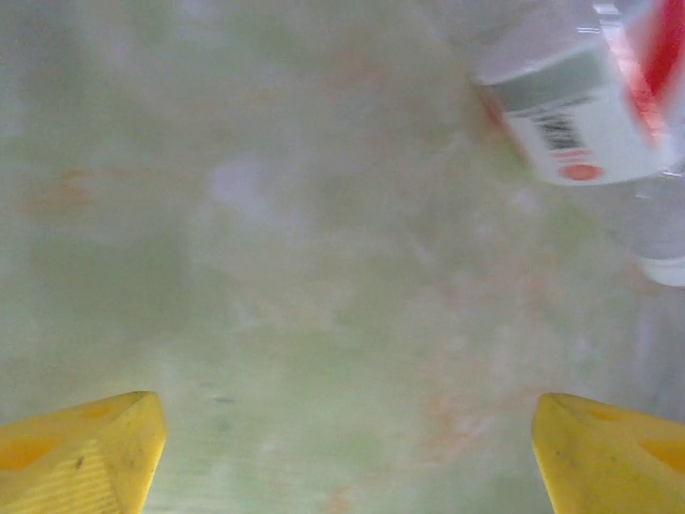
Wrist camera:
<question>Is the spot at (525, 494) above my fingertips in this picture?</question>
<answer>no</answer>
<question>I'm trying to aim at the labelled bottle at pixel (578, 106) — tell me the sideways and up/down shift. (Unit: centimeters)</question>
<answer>6.9 centimetres to the right and 5.1 centimetres up</answer>
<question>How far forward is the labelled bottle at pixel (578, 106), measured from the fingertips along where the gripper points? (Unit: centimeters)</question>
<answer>6.4 centimetres</answer>
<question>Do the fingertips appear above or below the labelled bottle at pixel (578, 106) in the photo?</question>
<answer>below</answer>
